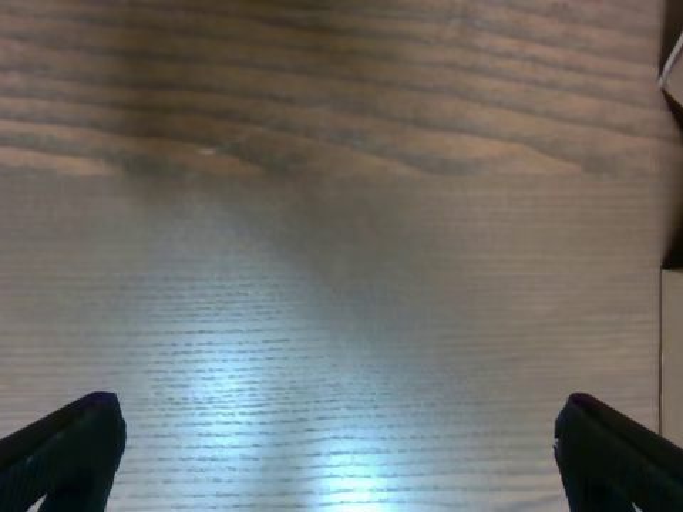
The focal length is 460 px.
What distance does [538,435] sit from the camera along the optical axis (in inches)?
10.06

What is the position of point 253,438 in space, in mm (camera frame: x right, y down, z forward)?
(-43, 90, 227)

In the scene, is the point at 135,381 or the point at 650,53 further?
the point at 650,53

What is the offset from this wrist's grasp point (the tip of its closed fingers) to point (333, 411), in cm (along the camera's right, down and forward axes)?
(-0.2, 4.4, 13.7)

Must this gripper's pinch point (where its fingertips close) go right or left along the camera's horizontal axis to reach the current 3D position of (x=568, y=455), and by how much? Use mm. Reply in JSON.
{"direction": "right", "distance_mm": 47}

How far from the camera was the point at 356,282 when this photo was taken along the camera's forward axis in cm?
22.5

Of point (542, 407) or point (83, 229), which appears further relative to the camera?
point (542, 407)

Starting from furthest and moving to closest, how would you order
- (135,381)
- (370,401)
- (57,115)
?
(370,401)
(135,381)
(57,115)

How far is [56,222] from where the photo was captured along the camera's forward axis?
0.646 ft

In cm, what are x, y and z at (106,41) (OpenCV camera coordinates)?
(-9.9, -9.0, 19.1)

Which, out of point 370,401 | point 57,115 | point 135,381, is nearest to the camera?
point 57,115

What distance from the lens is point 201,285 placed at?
0.695 feet

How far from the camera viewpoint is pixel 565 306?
247 millimetres

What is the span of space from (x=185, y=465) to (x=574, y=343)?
0.693 ft

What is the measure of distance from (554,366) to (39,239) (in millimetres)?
261

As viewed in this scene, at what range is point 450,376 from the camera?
241 millimetres

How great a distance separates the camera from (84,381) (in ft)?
0.684

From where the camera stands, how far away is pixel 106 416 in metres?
0.090

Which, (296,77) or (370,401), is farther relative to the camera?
(370,401)

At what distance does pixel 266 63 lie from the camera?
8.02 inches

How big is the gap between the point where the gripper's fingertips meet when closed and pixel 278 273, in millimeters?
128

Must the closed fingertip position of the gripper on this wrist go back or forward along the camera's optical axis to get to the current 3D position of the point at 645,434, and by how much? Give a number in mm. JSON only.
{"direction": "back", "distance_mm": 19}

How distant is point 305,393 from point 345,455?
0.041 meters

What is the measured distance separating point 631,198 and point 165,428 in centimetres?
26.4

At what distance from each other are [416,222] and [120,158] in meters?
0.138

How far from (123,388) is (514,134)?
0.224 meters

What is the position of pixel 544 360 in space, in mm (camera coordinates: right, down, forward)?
(109, 56, 250)
